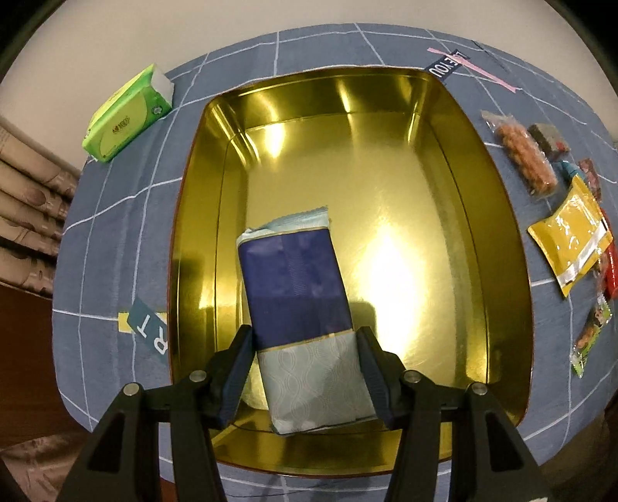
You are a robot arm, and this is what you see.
The distance from the camera to the point at (326, 349) comes out to 4.5 inches.
In the depth comparison of the point at (232, 67) and the point at (467, 145), the closer one is the point at (467, 145).
From where the picture was taken, the point at (249, 275) is about 4.8 inches away.
Checking the point at (396, 270) against the point at (239, 387), the farther from the camera turns out to be the point at (396, 270).
In camera coordinates, the point at (271, 397) has a depth of 4.2 inches.
